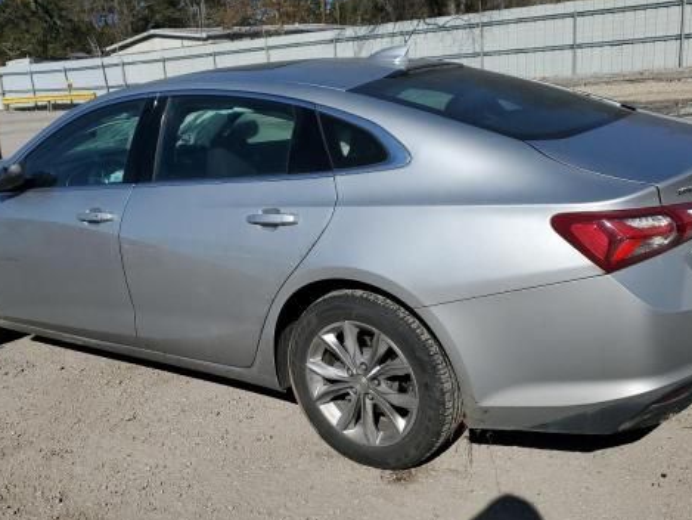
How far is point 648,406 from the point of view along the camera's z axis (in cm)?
266

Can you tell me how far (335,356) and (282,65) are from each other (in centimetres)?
155

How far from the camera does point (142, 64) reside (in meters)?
32.6

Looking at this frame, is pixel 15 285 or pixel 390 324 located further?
pixel 15 285

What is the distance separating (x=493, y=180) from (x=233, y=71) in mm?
1671

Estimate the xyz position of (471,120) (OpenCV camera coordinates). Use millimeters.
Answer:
(482, -537, 3051)

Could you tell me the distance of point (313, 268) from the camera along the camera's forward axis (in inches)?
120

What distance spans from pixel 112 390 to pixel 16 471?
31.9 inches

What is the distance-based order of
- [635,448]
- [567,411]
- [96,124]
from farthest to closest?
[96,124], [635,448], [567,411]

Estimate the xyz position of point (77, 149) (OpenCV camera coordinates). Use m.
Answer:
(-1.44, -0.59, 4.16)

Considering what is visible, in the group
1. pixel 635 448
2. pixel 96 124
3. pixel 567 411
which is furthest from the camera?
pixel 96 124

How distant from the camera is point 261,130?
343 cm

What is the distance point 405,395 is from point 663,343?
947 mm

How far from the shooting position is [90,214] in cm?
379

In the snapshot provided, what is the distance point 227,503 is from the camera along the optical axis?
10.2ft

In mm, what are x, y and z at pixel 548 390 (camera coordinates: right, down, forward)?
(694, 449, 2723)

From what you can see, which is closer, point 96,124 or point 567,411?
point 567,411

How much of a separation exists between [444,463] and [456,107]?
4.76 feet

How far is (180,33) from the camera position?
135 feet

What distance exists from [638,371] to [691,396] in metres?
0.33

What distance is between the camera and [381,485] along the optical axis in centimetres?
312

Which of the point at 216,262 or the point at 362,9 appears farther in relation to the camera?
the point at 362,9

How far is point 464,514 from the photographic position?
9.53ft
